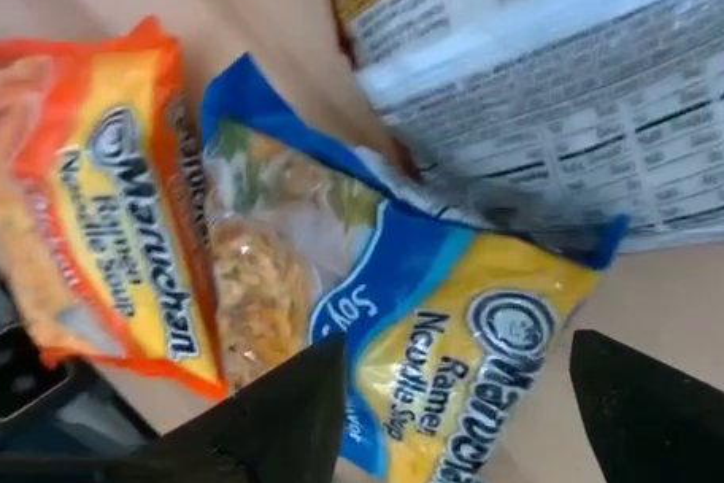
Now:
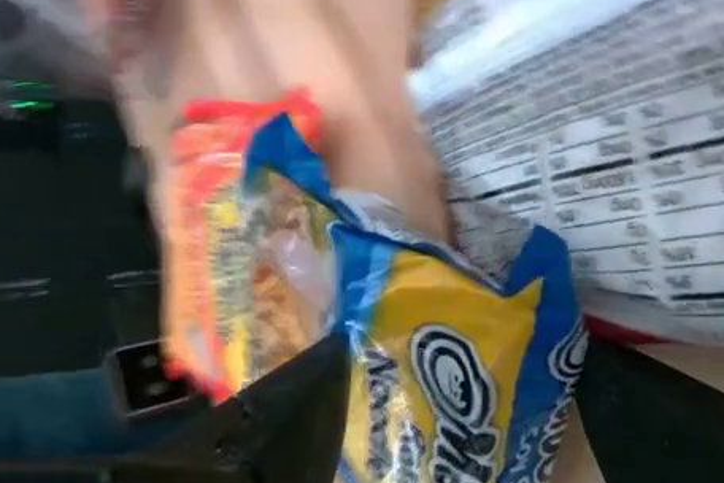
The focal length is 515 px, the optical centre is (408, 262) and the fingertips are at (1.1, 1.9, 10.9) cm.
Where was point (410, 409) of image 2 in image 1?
[455, 348]
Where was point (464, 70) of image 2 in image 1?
[439, 69]
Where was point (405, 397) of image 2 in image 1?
[451, 341]
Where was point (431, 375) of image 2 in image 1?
[486, 324]
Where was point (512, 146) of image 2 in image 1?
[509, 135]
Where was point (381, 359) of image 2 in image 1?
[433, 316]
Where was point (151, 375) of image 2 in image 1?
[11, 371]
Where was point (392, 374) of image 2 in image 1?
[441, 325]
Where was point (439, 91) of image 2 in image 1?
[409, 86]
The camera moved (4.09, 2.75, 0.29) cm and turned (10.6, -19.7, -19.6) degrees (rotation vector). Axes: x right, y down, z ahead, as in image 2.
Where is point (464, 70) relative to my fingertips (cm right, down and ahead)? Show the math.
In image 1: (439, 69)
Lens distortion: small
With the camera's turn undone = (439, 69) rotated by (-10.6, 19.7, 19.6) degrees = (671, 210)
Shift in x = 671 − 464 = 207 px
Pixels from centre = 671 − 408 = 263 px
Depth = (focal length × move right − pixels from centre × move ahead) / shift = (515 × 4.09 − 263 × 0.29) / 207 = (2106.35 − 76.27) / 207 = 2030.08 / 207 = 9.8 cm
Right of the camera = (x − centre x) × depth / focal length = (464 − 408) × 9.8 / 515 = 1.1 cm
Down from the camera = (y − centre y) × depth / focal length = (70 − 262) × 9.8 / 515 = -3.7 cm
From the fingertips = (right, down, depth) − fingertips = (1.1, -3.7, 9.8) − (1.1, 1.9, 10.9) = (0.0, -5.6, -1.1) cm
Between the fingers? no
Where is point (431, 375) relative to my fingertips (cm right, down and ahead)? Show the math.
In image 1: (486, 324)
Lens distortion: small
With the camera's turn undone = (486, 324) rotated by (-10.6, 19.7, 19.6) degrees = (642, 497)
Shift in x = 642 − 431 = 211 px
Pixels from centre = 642 − 408 = 234 px
Depth = (focal length × move right − pixels from centre × move ahead) / shift = (515 × 4.09 − 234 × 0.29) / 211 = (2106.35 − 67.86) / 211 = 2038.49 / 211 = 9.7 cm
Right of the camera = (x − centre x) × depth / focal length = (431 − 408) × 9.7 / 515 = 0.4 cm
Down from the camera = (y − centre y) × depth / focal length = (375 − 262) × 9.7 / 515 = 2.1 cm
From the fingertips = (right, down, depth) − fingertips = (0.4, 2.1, 9.7) − (1.1, 1.9, 10.9) = (-0.7, 0.2, -1.2) cm
Between the fingers? yes
